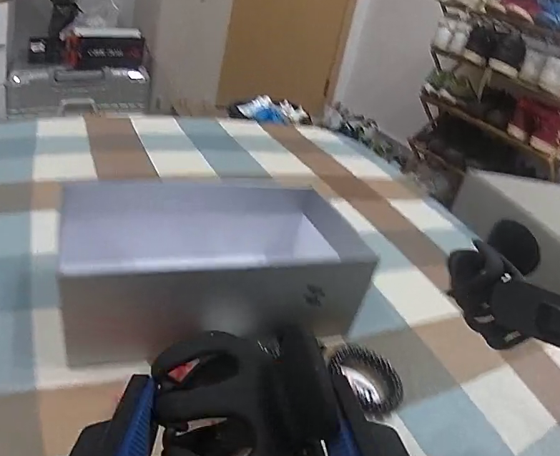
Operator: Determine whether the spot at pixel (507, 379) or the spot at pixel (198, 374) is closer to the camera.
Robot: The spot at pixel (198, 374).
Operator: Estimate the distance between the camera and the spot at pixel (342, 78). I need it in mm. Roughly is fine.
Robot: 2530 mm.
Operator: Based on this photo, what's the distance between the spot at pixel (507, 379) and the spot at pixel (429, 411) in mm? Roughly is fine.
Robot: 91 mm.
